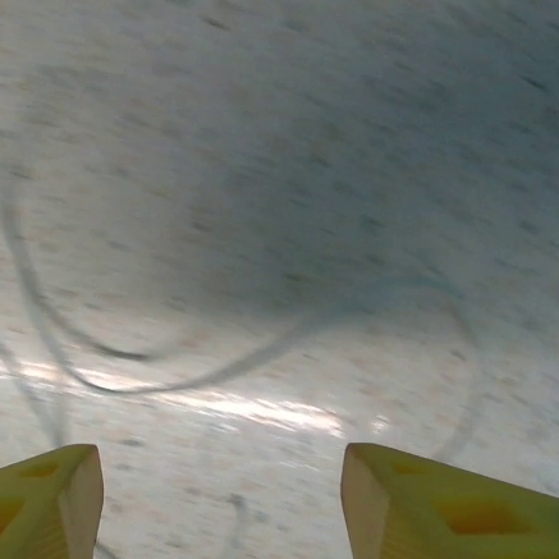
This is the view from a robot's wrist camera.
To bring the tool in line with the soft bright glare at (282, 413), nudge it right.
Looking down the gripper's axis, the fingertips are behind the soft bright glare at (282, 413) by 0.05 m.
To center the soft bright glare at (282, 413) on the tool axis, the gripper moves 0.02 m to the right and 0.03 m down.
